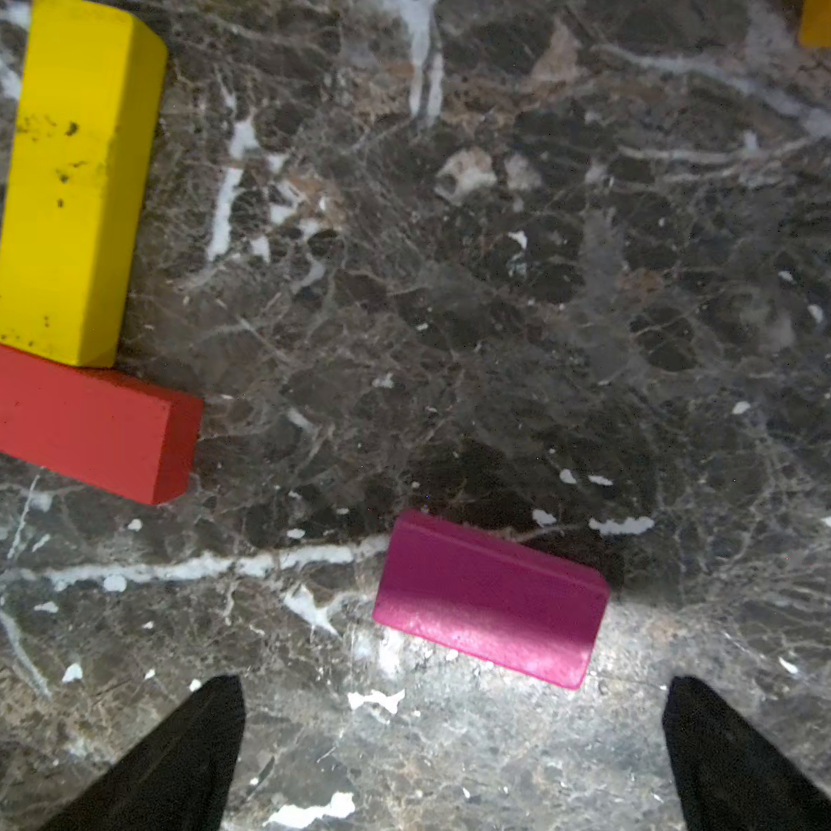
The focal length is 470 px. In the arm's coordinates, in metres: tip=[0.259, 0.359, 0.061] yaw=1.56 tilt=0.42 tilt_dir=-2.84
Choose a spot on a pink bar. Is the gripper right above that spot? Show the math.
Pink bar: pixel (489, 596)
Spot straight below the gripper: (469, 619)
Gap right in the image ≈ 0.006 m
Gap up in the image ≈ 0.006 m
Image right, in the arm's axes = (cos(yaw), sin(yaw)) = (cos(1.56), sin(1.56)) = (0.011, 1.000)
Image up, in the arm's axes = (-sin(yaw), cos(yaw)) = (-1.000, 0.011)
Move = gap right * image right + gap up * image up = 0.006 * (0.011, 1.000) + 0.006 * (-1.000, 0.011) = (-0.006, 0.006) m
New position = tip + move = (0.259, 0.359) + (-0.006, 0.006) = (0.253, 0.365) m
Length of the move = sqrt((-0.006)^2 + 0.006^2) = 0.008 m
Lined up (within 0.02 m)? 0.008 < 0.02, so yes
